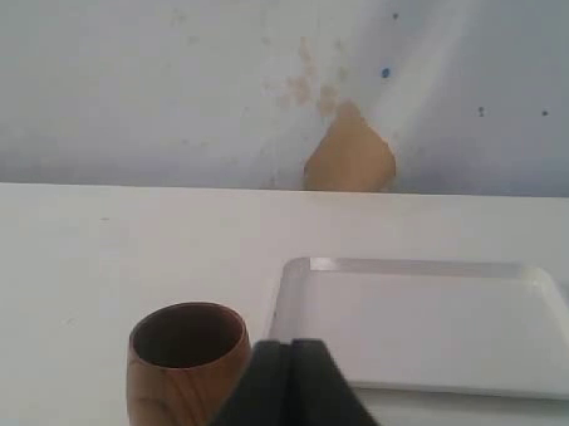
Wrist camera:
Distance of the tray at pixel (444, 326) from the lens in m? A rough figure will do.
around 0.49 m
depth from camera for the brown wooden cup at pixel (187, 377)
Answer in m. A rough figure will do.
around 0.32 m
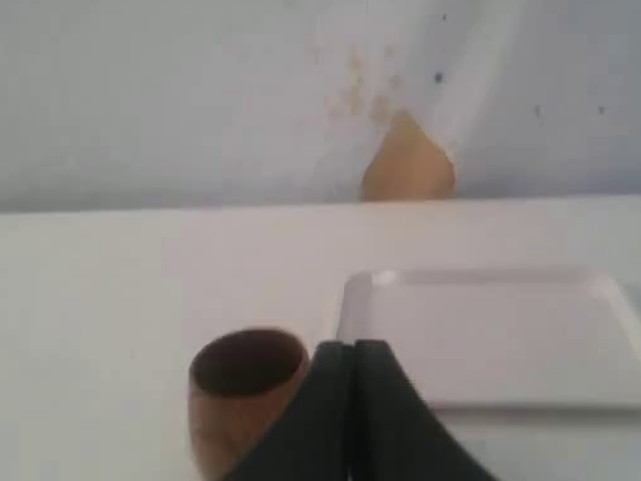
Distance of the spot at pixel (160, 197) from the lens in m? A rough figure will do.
around 0.80 m
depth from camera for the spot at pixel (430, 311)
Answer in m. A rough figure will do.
around 0.51 m
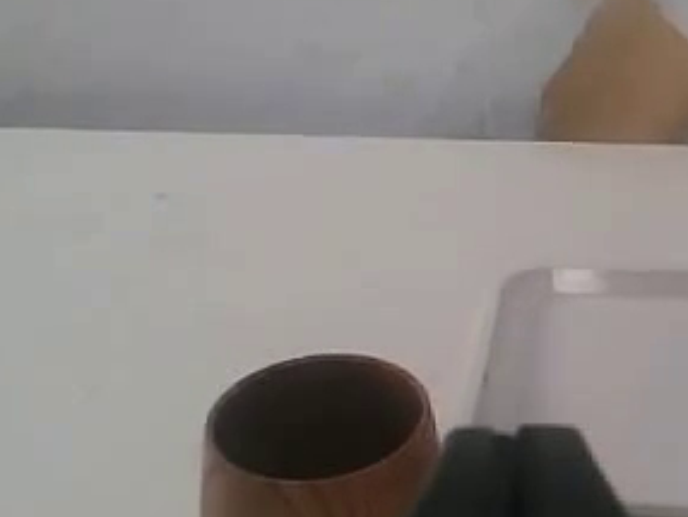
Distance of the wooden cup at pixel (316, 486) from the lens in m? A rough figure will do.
around 0.32 m
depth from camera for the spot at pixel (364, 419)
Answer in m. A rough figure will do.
around 0.39 m
